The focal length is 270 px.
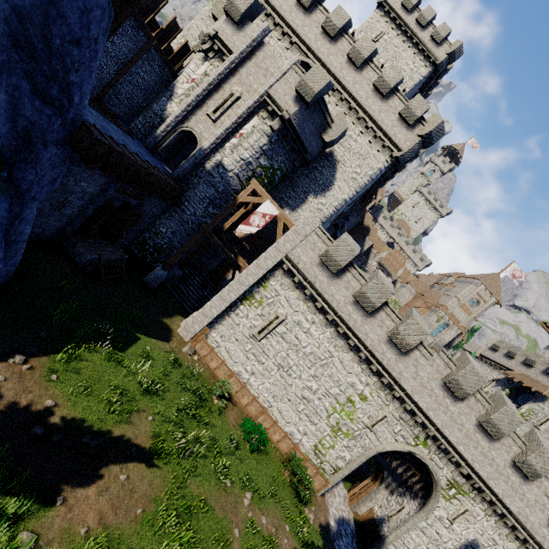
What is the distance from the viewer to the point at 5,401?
7543mm

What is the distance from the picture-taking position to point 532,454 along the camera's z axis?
15.2m

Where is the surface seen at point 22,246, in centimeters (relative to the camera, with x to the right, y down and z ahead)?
(-914, -101, 996)

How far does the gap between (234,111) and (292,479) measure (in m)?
22.7

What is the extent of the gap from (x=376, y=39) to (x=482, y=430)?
40.6 meters

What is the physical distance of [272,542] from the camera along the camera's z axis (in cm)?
1136

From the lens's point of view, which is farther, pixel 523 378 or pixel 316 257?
pixel 523 378

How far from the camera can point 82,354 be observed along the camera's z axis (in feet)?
34.2

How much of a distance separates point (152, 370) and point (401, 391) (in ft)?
45.4

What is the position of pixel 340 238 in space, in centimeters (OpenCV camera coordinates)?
(370, -201, 1546)

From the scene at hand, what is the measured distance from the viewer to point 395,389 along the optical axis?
1627cm

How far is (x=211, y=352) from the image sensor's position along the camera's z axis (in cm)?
1719

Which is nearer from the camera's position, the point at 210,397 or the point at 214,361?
the point at 210,397

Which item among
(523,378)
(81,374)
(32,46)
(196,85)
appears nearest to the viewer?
(32,46)

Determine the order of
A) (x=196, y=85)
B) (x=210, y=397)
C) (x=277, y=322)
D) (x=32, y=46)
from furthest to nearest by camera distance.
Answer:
(x=196, y=85)
(x=277, y=322)
(x=210, y=397)
(x=32, y=46)

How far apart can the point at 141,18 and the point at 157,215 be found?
1072 cm

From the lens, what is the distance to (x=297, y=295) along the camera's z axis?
16.8 m

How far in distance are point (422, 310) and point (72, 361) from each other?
203 ft

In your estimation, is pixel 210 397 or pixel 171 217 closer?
pixel 210 397

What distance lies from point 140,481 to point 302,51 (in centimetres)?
2854

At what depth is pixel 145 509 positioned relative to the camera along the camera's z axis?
337 inches

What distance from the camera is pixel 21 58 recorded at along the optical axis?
23.1 ft

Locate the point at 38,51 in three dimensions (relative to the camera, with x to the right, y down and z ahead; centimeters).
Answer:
(-630, -595, 731)
